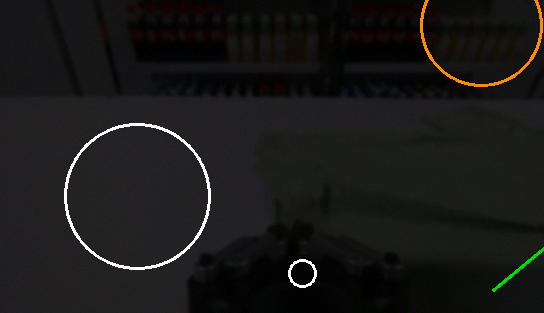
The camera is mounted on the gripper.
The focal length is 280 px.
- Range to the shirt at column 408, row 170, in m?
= 0.42
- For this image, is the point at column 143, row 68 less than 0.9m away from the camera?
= No.
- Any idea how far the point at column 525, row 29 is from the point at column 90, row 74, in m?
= 2.49
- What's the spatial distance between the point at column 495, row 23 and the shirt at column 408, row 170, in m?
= 1.33
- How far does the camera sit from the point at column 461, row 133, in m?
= 0.52
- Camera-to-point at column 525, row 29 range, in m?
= 1.29
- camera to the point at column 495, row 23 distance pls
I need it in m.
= 1.27
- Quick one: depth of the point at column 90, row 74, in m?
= 1.89
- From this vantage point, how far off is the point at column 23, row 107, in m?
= 0.62
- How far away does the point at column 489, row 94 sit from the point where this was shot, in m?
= 1.43
